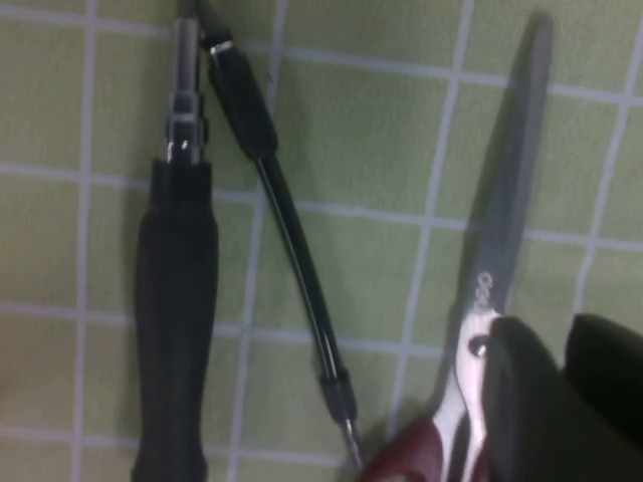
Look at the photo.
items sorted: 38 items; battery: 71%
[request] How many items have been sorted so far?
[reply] 38 items
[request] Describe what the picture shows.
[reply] A close, slightly blurry view from above shows a pair of scissors with dark red handles beside two thin tools with black handles, with a dark blurred shape at the right edge.
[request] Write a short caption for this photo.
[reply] Scissors and two slim dark-handled tools lie on a green gridded mat.
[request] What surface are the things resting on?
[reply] They are on a green surface marked with a grid of pale lines.
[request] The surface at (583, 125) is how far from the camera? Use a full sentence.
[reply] The distance between the lens and the surface at (583, 125) is 184mm.
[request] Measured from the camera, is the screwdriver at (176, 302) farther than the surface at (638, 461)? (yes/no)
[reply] yes
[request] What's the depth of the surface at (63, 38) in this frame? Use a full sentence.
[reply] The distance between the lens and the surface at (63, 38) is 175mm.
